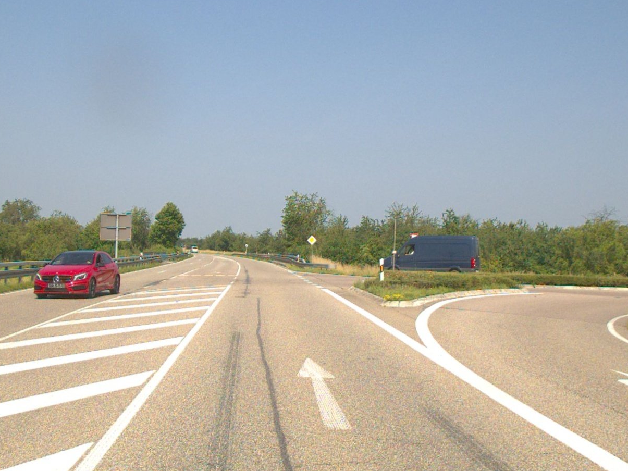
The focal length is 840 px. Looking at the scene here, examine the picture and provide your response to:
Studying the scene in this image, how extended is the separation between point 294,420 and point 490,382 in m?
3.69

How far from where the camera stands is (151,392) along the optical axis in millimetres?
9187

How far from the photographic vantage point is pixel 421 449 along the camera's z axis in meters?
6.80

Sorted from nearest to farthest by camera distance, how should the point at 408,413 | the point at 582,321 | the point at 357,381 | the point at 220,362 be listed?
the point at 408,413, the point at 357,381, the point at 220,362, the point at 582,321

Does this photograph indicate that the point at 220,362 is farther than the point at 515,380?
Yes

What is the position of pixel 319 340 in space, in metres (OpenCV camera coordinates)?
(0.09, 1.78, 14.95)

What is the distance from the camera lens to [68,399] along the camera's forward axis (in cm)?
858

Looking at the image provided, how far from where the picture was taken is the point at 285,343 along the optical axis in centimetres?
1431

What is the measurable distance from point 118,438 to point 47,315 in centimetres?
1315

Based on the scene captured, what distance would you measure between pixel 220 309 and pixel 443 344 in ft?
28.7

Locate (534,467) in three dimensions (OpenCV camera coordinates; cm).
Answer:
(166, 166, 643)

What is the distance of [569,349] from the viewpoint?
50.4 ft

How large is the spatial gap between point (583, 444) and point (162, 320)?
12538 mm

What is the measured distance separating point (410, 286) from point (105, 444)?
22423 millimetres

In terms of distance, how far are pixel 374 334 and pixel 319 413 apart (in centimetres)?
823

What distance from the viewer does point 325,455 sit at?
635 centimetres

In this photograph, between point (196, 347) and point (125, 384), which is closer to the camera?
point (125, 384)

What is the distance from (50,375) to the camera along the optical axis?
10.1m

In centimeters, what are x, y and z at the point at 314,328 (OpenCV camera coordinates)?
(0, 182, 1722)

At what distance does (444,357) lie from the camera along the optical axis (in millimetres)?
13096

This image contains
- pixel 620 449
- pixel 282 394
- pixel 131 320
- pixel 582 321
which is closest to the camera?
pixel 620 449

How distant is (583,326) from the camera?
2077 centimetres
